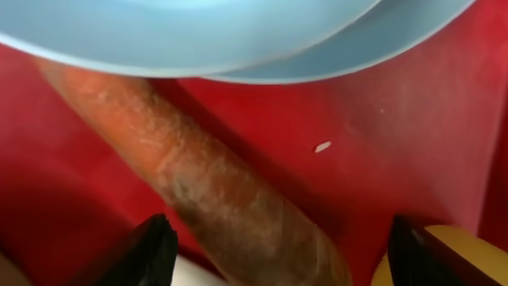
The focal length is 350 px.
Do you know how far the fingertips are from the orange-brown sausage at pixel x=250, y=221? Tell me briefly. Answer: Approximately 10 millimeters.
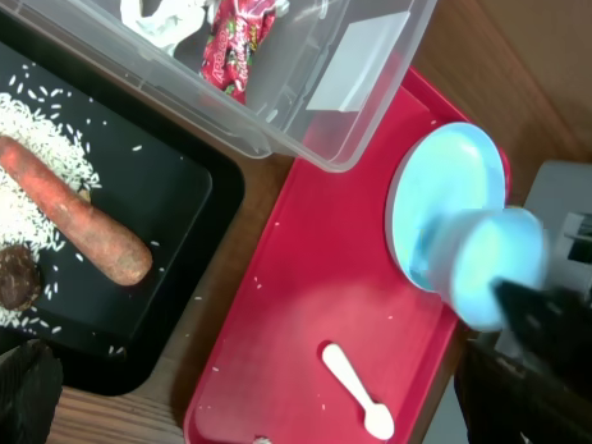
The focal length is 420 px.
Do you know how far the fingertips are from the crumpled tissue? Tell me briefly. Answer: Approximately 249 millimeters.
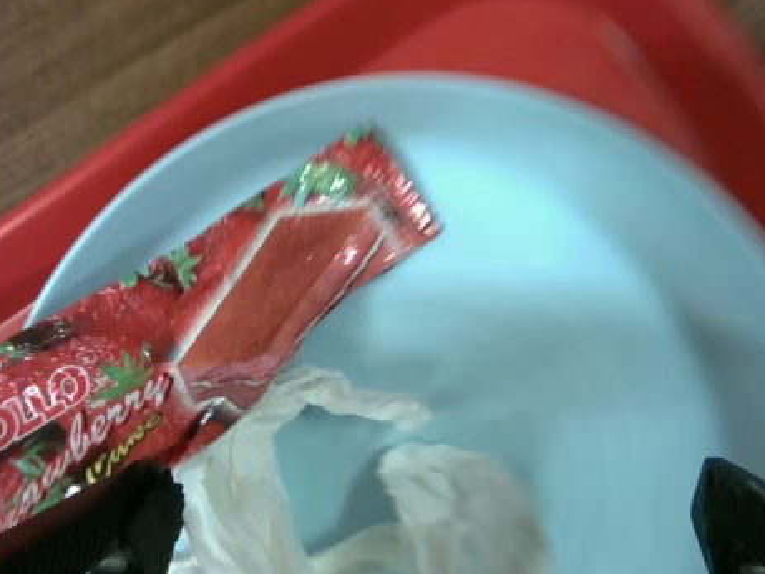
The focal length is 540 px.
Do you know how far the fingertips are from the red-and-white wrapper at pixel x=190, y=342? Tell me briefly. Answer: Approximately 57 millimeters.
